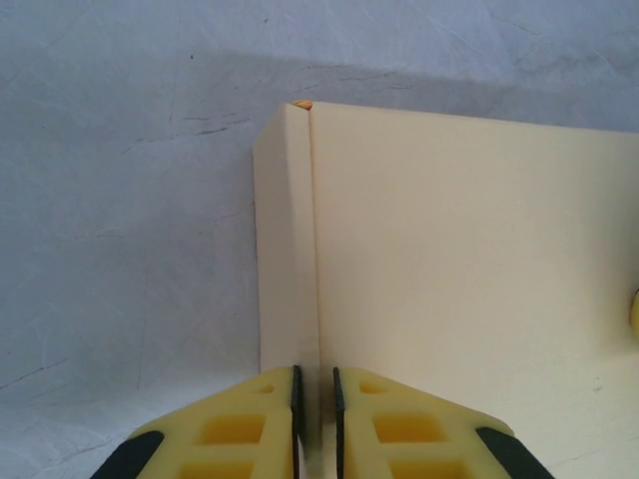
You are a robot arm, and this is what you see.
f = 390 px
fingertip centering move for the box at [449, 250] ... right 3 cm; up 2 cm
range to the box at [449, 250] ... 10 cm
